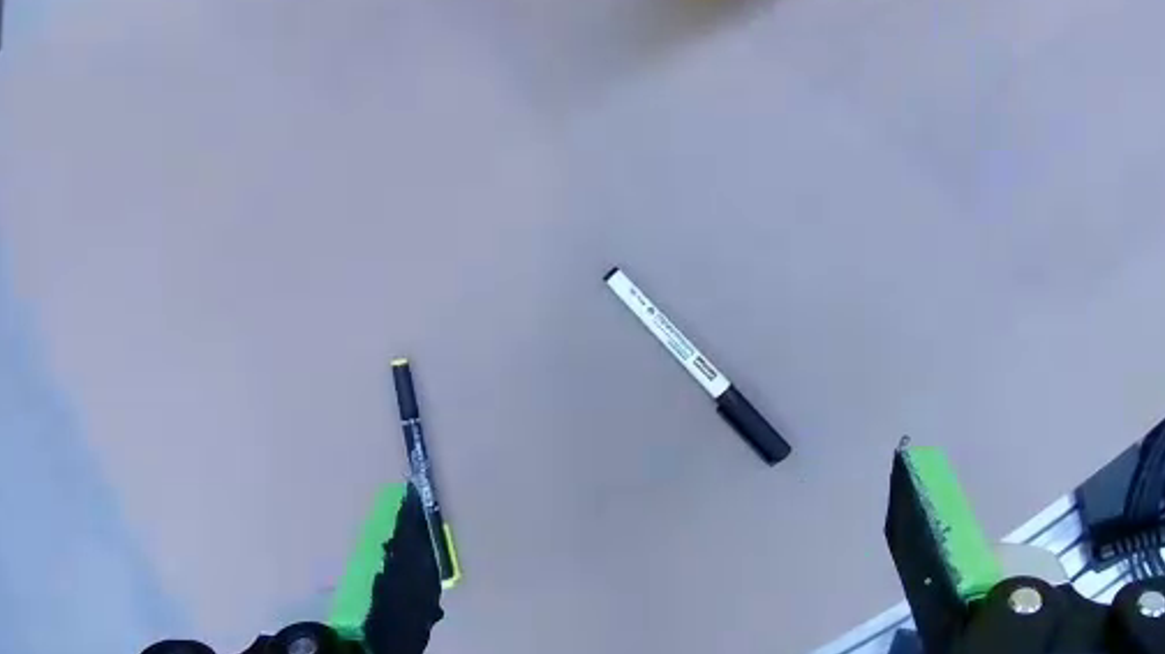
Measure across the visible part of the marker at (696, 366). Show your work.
Actual size ~ 13.6 cm
Edges: (609, 273), (782, 459)
Size in pixels = sqrt((782 - 609)**2 + (459 - 273)**2) = 254 px
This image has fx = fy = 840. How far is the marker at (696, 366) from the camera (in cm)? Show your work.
Distance from the camera = focal length * actual size / size in pixels = 840 * 13.6 / 254 = 45.0 cm
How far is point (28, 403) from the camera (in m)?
1.350
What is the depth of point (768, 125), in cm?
43.8
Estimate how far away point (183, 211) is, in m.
0.460
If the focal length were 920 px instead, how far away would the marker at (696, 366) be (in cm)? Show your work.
Distance from the camera = focal length * actual size / size in pixels = 920 * 13.6 / 254 = 49.3 cm
